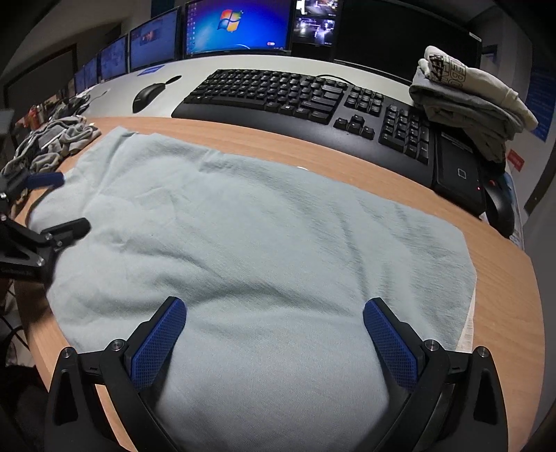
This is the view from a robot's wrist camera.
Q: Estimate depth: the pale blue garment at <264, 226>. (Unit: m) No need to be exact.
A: Roughly 0.14 m.
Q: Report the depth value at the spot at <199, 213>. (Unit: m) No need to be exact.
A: Looks like 0.15 m.
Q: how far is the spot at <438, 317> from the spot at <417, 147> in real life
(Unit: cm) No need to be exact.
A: 23 cm
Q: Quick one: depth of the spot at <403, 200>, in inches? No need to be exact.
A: Roughly 8 in from the viewpoint.
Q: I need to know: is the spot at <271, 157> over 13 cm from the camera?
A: Yes
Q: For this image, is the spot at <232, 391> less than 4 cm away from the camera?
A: No
